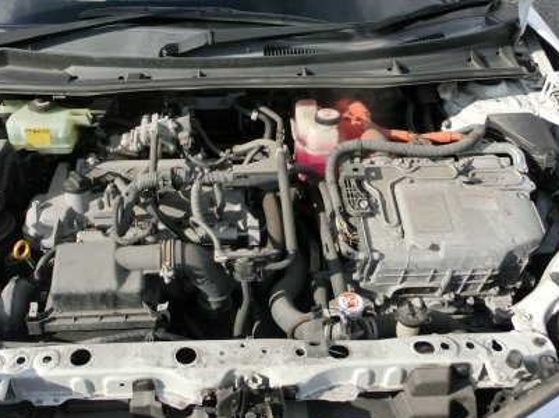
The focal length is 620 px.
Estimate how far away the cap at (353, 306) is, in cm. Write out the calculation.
Endpoints: (336, 304), (367, 304)
Physical span ≈ 4.7 cm
Span in pixels = 367 - 336 = 31 px
Depth = focal length * physical span / span in pixels = 620 * 4.7 / 31 = 94.0 cm
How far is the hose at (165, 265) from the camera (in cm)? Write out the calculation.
Endpoints: (117, 247), (228, 299)
Physical span ≈ 20.7 cm
Span in pixels = sqrt((228 - 117)^2 + (299 - 247)^2) = 123 px
Depth = focal length * physical span / span in pixels = 620 * 20.7 / 123 = 104.3 cm
